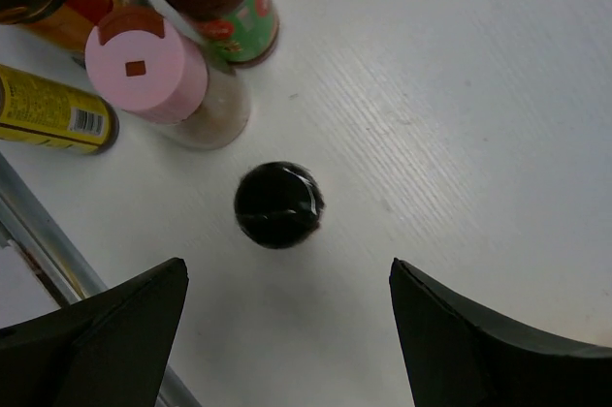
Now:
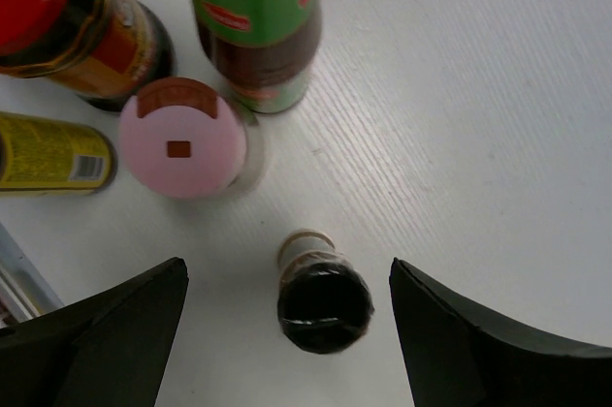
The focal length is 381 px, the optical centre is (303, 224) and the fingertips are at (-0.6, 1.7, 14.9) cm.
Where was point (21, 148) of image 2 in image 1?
[18, 90]
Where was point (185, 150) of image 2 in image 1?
[141, 69]
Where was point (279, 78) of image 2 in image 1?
[221, 1]
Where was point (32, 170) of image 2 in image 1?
[30, 111]
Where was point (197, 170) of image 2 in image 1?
[152, 85]
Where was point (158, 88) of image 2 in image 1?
[115, 18]
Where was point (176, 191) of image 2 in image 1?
[137, 106]
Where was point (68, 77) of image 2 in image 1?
[49, 27]
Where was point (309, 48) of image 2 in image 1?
out of view
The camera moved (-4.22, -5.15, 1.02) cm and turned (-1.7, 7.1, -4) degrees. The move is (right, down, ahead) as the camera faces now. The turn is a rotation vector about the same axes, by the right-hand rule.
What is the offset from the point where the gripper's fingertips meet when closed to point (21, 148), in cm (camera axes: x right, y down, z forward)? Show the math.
Same point in image 1: (18, 90)
Lens distortion: small
Corrected for the turn = (18, 90) rotated by (1.7, -7.1, 4) degrees = (-56, 38)
Disparity in y = 38 - 148 = -110 px
Pixels from centre = 38 - 224 = -186 px
Depth = (focal length × move down - pixels from centre × move ahead) / disparity = (381 × (-5.15) - (-186) × 1.02) / (-110) = (-1962.15 - (-189.72)) / (-110) = -1772.43 / (-110) = 16.1 cm
Right of the camera ≈ -12.1 cm
Down from the camera ≈ -3.3 cm
From the fingertips = (right, down, depth) - fingertips = (-12.1, -3.3, 16.1) - (-0.6, 1.7, 14.9) = (-11.5, -5.0, 1.2) cm
Between the fingers? no
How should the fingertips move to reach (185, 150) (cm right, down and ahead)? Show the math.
Same point in image 1: (141, 69)
Lens distortion: small
Corrected for the turn = (141, 69) rotated by (1.7, -7.1, 4) degrees = (92, 32)
Disparity in y = 32 - 150 = -118 px
Pixels from centre = 32 - 224 = -192 px
Depth = (focal length × move down - pixels from centre × move ahead) / disparity = (381 × (-5.15) - (-192) × 1.02) / (-118) = (-1962.15 - (-195.84)) / (-118) = -1766.31 / (-118) = 15.0 cm
Right of the camera = (x - centre x) × depth / focal length = (185 - 303) × 15.0 / 381 = -4.6 cm
Down from the camera = (y - centre y) × depth / focal length = (150 - 224) × 15.0 / 381 = -2.9 cm
From the fingertips = (right, down, depth) - fingertips = (-4.6, -2.9, 15.0) - (-0.6, 1.7, 14.9) = (-4.0, -4.6, 0.1) cm
Between the fingers? no
